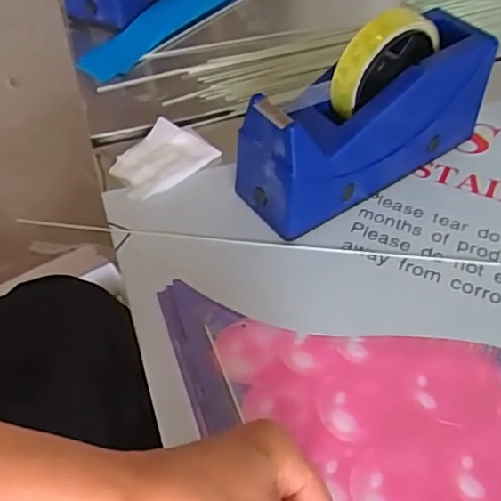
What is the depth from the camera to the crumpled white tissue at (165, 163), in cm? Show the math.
Opposite edges: (130, 197), (196, 133)
Real size across the line of sight ~ 7.8 cm
Apparent size = sqrt((196 - 130)**2 + (197 - 133)**2) = 92 px
Focal length ~ 580 px
Distance from the camera = focal length * real size / apparent size = 580 * 7.8 / 92 = 49.2 cm
